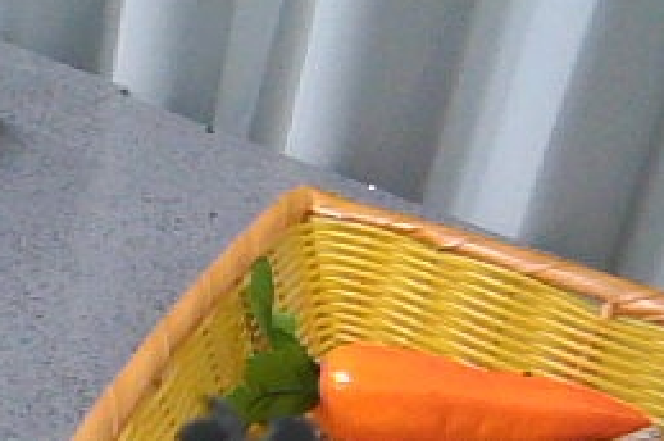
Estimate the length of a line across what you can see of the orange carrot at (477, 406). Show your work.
Physical span: about 13.7 cm
Opposite edges: (319, 389), (645, 425)
Apparent span = sqrt((645 - 319)^2 + (425 - 389)^2) = 328 px
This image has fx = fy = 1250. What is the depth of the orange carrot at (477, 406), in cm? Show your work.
Distance from the camera = focal length * physical span / apparent span = 1250 * 13.7 / 328 = 52.2 cm
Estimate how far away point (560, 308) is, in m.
0.556
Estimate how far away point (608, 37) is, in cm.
69.2
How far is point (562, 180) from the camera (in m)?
0.729
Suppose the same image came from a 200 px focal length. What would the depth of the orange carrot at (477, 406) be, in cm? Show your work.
Distance from the camera = focal length * physical span / apparent span = 200 * 13.7 / 328 = 8.4 cm
